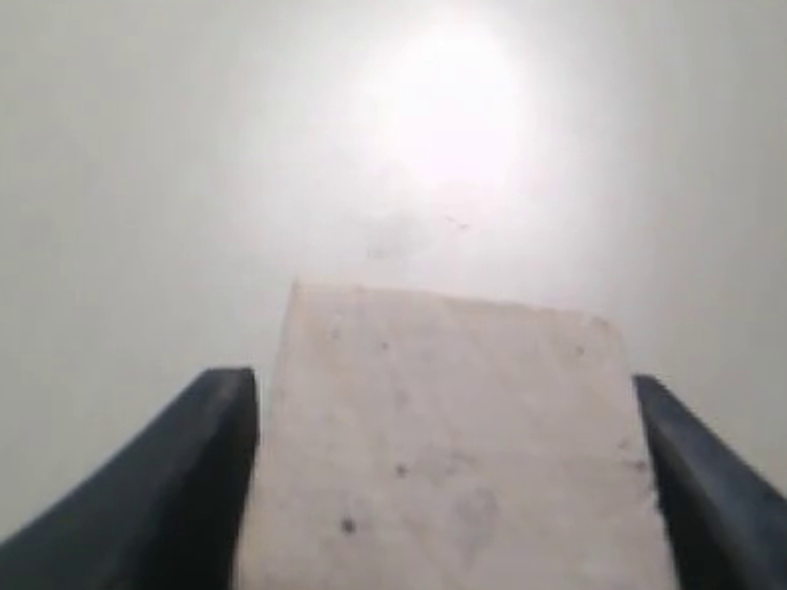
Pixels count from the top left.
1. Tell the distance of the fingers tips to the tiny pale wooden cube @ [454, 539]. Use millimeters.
34
